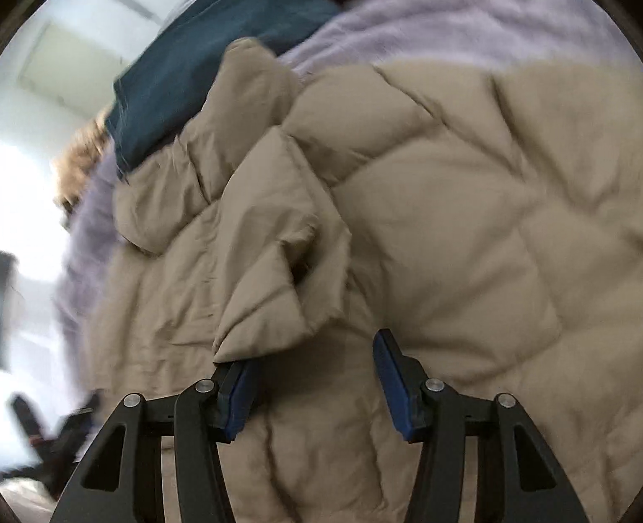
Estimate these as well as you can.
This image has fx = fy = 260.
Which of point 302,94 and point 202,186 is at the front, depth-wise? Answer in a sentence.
Point 302,94 is nearer.

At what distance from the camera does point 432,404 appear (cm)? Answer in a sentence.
It's roughly 6.5 cm from the lens.

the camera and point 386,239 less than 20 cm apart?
yep

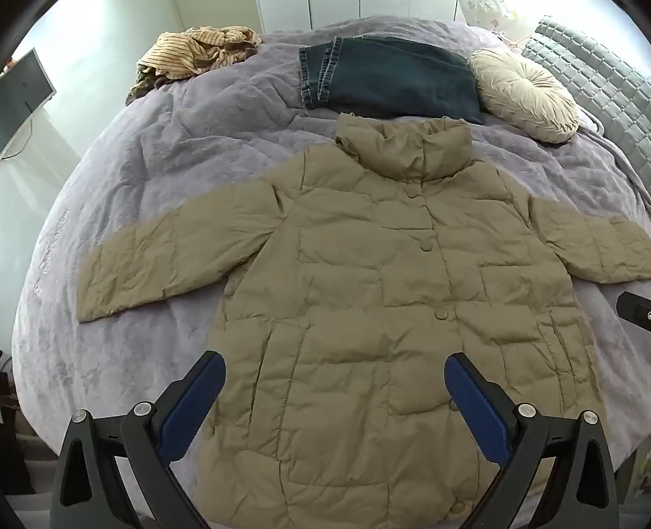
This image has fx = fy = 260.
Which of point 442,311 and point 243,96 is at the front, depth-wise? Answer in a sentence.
Point 442,311 is nearer.

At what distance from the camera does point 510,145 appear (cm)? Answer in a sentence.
It's roughly 45.5 cm from the lens.

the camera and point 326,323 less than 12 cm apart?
nope

